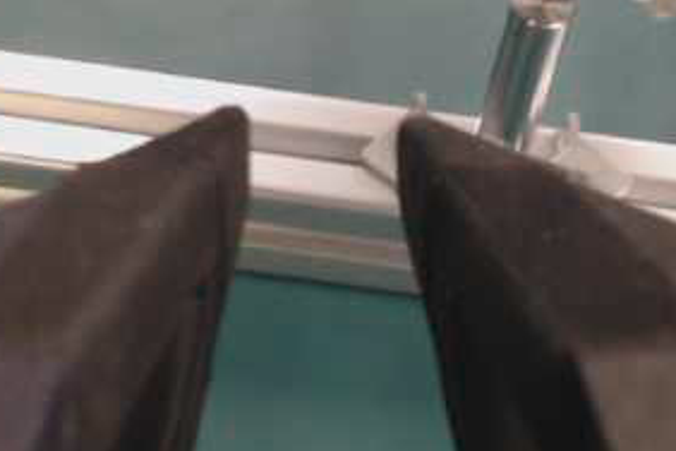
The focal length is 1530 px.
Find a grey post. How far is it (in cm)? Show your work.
Position in the image: (542, 10)
Opposite edges: (497, 55), (554, 74)
Size in pixels = sqrt((554 - 497)^2 + (74 - 55)^2) = 60 px
Real size ≈ 1.2 cm
Depth = focal length * real size / size in pixels = 1530 * 1.2 / 60 = 30.6 cm
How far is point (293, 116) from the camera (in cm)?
33.5
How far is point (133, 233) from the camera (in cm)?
10.2
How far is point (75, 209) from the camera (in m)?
0.106
